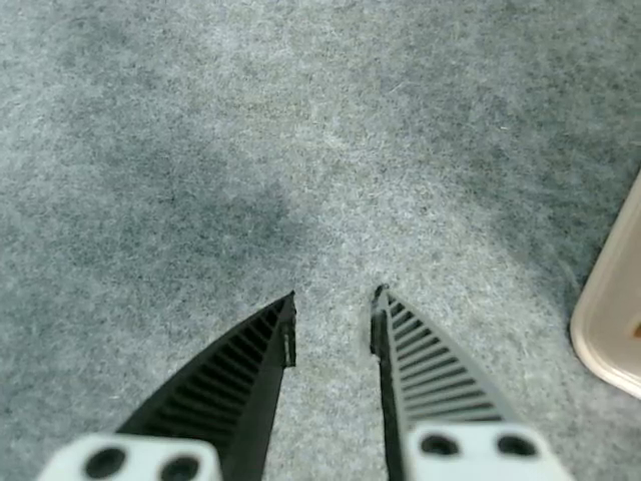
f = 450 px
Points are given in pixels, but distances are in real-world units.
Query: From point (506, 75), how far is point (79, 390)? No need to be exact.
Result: 0.20m.
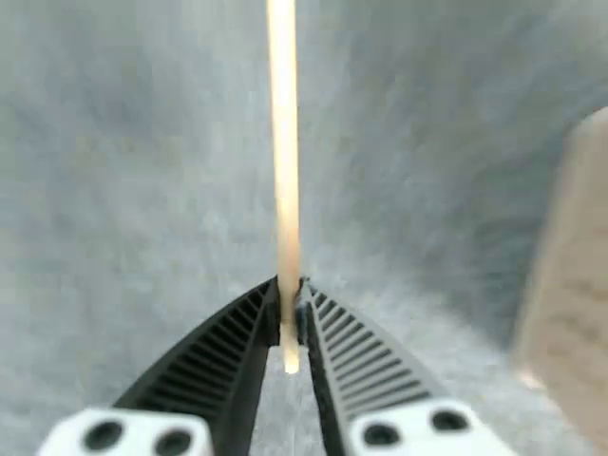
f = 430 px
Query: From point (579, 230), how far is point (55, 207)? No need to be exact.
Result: 0.27m.
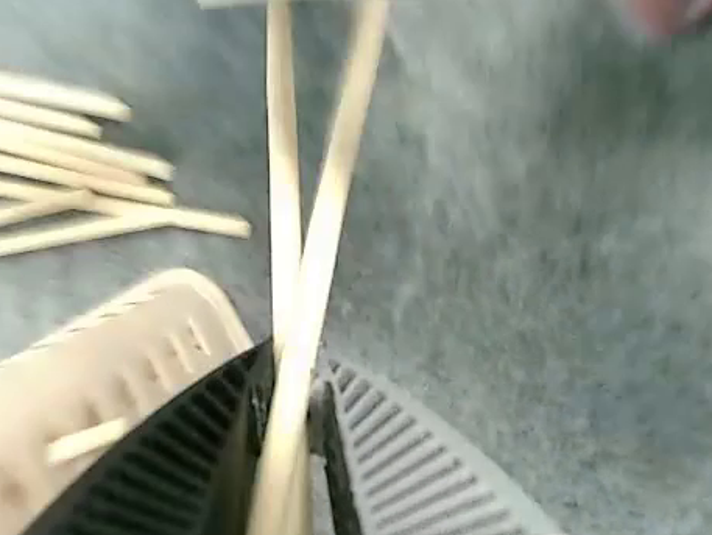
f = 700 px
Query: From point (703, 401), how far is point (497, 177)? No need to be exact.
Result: 0.10m.
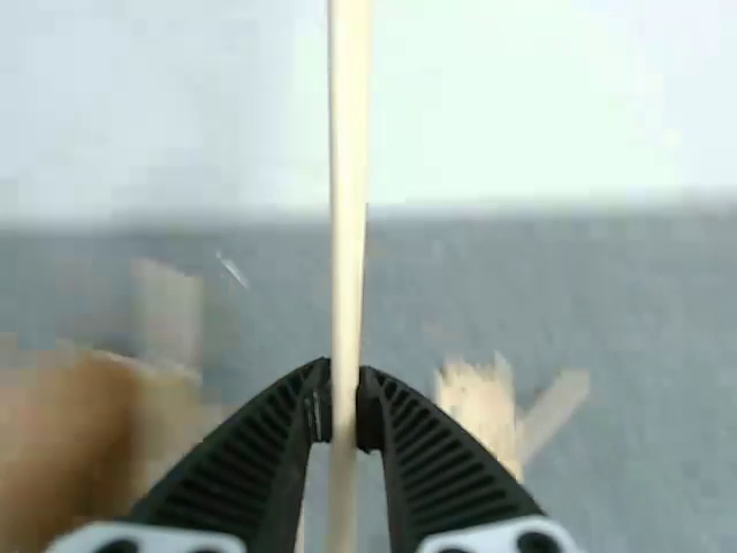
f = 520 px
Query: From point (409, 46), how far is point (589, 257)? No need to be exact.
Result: 0.20m.
